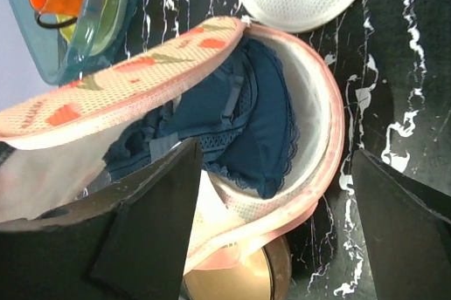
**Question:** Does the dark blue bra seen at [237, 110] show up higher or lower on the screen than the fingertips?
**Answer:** In the photo, the dark blue bra seen at [237, 110] appears higher than the fingertips.

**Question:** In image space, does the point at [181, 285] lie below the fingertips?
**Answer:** Yep.

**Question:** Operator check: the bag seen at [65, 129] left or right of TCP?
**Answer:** My answer: left.

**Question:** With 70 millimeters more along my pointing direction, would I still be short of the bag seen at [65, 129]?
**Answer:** Nope

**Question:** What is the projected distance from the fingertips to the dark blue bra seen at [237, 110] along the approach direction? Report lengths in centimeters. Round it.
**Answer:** About 10 centimeters along the axis.

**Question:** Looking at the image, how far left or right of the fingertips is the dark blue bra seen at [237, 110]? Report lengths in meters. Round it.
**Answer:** 0.03 meters left or so.

